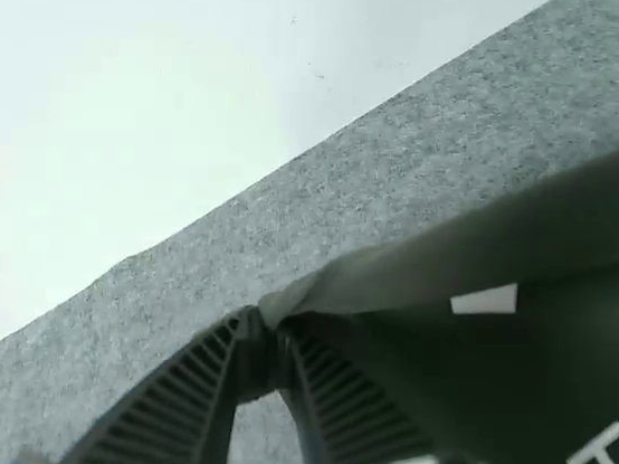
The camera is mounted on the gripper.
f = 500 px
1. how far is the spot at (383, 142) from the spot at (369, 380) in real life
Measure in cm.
20.9
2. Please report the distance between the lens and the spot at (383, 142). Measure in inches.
11.5
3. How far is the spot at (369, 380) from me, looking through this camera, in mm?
101
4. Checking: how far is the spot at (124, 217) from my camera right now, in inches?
12.0
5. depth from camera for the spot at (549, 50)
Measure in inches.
10.8
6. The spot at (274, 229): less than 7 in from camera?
No.
